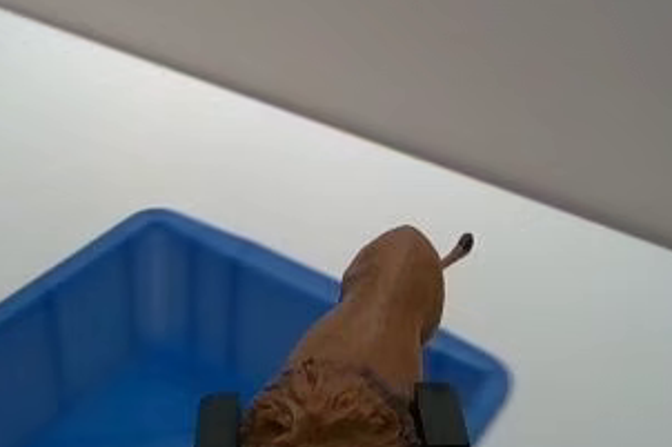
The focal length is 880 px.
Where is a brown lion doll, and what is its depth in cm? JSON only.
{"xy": [368, 330], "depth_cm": 17.3}
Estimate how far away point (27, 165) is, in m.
0.546
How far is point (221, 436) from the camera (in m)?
0.159
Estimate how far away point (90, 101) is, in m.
0.620
